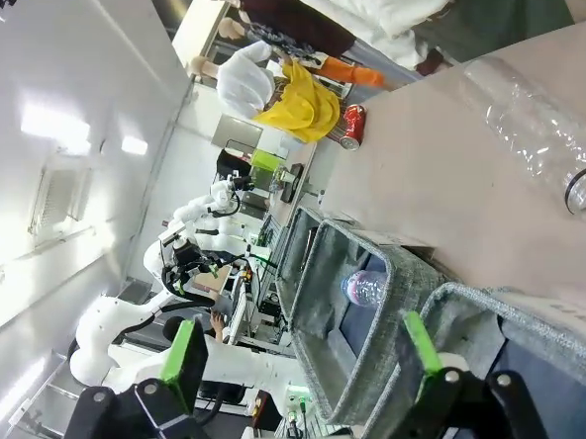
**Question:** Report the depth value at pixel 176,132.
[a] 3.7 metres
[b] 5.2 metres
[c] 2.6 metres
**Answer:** [b] 5.2 metres

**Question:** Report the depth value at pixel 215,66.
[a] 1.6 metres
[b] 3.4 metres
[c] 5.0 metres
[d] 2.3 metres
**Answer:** [d] 2.3 metres

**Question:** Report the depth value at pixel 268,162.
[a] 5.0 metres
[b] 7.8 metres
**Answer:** [a] 5.0 metres

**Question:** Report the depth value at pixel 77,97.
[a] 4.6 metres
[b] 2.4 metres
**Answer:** [b] 2.4 metres

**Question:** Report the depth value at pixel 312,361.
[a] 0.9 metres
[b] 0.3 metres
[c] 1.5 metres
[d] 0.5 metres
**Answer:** [d] 0.5 metres

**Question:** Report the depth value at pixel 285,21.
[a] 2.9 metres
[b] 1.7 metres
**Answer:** [b] 1.7 metres

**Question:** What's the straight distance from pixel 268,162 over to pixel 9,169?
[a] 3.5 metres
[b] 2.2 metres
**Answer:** [a] 3.5 metres

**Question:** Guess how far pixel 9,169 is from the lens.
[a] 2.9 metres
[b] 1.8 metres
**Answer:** [b] 1.8 metres

